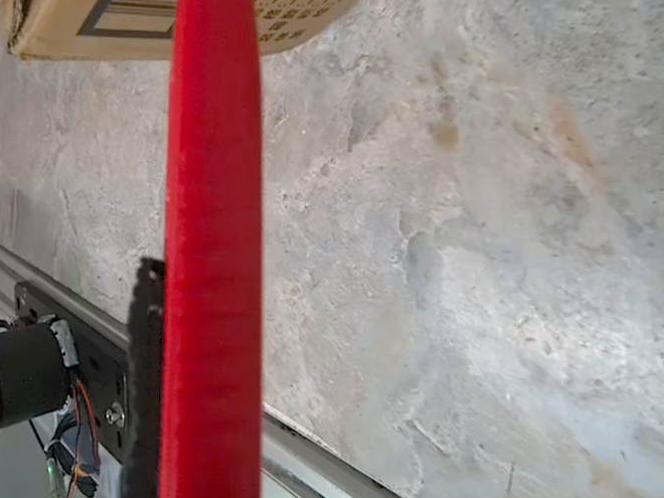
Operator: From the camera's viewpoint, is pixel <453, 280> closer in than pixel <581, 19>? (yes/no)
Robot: No.
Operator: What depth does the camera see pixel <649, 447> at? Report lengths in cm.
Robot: Approximately 21.5 centimetres.
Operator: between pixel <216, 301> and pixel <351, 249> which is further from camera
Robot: Pixel <351, 249>.
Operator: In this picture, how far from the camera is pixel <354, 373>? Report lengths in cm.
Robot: Approximately 29.1 centimetres.
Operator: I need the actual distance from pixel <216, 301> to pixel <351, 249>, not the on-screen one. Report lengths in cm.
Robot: Approximately 20.5 centimetres.
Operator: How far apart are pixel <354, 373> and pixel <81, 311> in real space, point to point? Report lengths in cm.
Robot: Approximately 26.2 centimetres.
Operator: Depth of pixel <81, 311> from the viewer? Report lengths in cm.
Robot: Approximately 46.9 centimetres.
